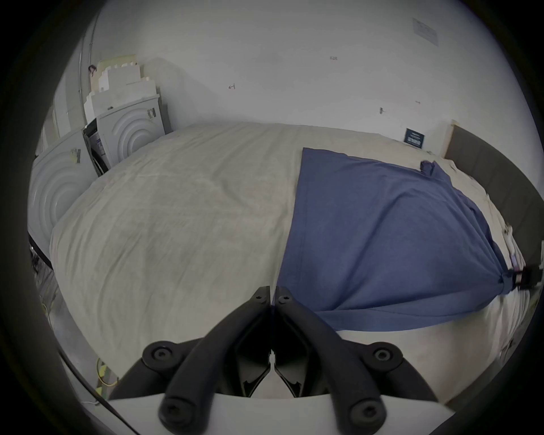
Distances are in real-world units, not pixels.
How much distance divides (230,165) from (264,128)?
0.478 metres

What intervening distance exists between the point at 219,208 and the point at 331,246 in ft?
0.629

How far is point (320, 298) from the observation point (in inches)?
6.17

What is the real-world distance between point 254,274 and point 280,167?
0.270 metres

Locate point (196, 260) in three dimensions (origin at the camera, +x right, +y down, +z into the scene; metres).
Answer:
(-0.104, 0.057, 0.199)

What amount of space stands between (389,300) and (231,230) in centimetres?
23.7

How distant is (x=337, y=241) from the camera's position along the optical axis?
20.9 centimetres

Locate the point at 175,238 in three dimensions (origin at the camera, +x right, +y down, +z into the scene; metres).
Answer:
(-0.153, 0.033, 0.224)

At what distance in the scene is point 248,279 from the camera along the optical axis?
18.2 cm

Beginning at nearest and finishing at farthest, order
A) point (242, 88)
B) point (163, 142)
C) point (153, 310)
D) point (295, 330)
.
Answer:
point (295, 330) < point (153, 310) < point (163, 142) < point (242, 88)

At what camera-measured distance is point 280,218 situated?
252mm

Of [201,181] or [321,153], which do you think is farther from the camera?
[321,153]

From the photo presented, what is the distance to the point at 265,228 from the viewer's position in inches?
9.33

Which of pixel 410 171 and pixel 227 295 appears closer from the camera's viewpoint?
pixel 227 295

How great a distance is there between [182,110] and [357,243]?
1.433 metres

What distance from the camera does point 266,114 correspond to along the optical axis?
3.001ft

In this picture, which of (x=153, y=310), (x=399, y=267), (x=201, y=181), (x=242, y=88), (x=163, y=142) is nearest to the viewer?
(x=153, y=310)

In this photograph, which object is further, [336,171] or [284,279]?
[336,171]

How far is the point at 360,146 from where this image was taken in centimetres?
54.3

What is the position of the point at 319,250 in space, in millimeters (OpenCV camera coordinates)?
(61, 42, 202)

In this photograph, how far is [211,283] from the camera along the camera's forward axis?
0.578 ft

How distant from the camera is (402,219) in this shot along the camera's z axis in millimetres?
229

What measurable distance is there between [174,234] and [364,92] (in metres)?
1.150
